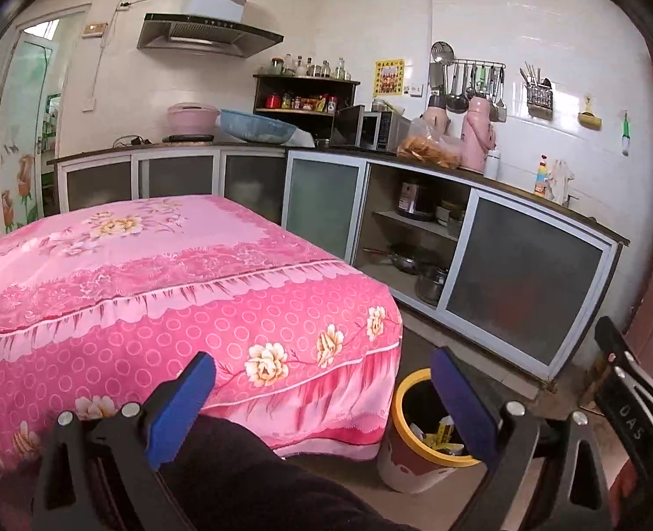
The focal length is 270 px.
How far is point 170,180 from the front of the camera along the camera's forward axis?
1194 mm

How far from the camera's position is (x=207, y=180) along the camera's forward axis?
1.341 metres

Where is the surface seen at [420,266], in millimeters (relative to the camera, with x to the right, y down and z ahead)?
(489, 1, 1347)

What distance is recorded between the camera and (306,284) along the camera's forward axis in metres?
0.342

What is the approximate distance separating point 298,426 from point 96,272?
36.4cm

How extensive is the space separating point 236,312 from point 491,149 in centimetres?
130.1

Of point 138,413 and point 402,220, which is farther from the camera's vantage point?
point 402,220

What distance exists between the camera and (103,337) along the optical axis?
0.569ft

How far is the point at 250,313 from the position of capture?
0.869 ft

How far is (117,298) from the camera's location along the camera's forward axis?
0.225 metres

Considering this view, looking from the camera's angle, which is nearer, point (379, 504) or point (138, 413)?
point (138, 413)

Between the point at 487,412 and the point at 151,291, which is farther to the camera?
the point at 151,291

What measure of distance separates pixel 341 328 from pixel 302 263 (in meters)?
0.134

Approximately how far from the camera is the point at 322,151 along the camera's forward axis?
1.393 m

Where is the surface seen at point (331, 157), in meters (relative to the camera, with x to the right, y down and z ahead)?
(0.025, -0.573, 1.345)

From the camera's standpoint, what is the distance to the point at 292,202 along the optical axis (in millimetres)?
1666

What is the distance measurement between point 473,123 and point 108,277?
4.709 feet

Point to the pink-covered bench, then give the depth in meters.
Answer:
[147, 260], 0.337 meters
